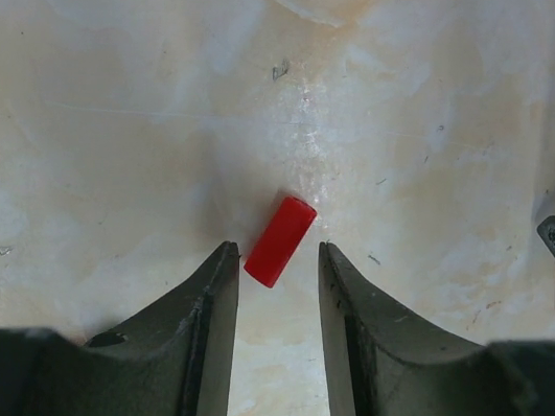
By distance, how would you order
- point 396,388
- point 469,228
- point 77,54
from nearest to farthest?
1. point 396,388
2. point 77,54
3. point 469,228

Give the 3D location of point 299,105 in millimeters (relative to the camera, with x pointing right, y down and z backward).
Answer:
(7, -34, -146)

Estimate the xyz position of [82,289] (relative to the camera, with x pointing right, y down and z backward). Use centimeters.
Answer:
(-6.4, 2.7, -14.9)

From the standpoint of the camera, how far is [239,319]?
17.1cm

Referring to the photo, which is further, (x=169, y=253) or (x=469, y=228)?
(x=469, y=228)

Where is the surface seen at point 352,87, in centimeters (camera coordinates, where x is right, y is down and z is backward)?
(2.5, -4.0, -14.9)

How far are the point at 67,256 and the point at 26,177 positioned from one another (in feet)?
0.092

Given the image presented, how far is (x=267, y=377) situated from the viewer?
0.186 m

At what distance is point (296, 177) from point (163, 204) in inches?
1.79

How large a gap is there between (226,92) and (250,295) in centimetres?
7.5

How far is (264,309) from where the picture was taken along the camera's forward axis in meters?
0.173

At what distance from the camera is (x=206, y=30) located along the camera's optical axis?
13.0cm

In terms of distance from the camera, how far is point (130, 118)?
133mm

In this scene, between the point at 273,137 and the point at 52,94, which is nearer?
the point at 52,94

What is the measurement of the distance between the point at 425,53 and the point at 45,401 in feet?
0.498

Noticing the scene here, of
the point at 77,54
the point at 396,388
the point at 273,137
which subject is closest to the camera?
the point at 396,388

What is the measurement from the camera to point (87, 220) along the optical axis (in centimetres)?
14.1

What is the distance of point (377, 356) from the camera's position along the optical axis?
61 millimetres

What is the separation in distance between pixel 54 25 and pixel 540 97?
0.561 ft

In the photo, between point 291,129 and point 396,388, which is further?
point 291,129

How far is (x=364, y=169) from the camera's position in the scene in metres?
0.162

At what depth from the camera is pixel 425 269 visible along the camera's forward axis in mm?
189

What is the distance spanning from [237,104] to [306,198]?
0.137ft
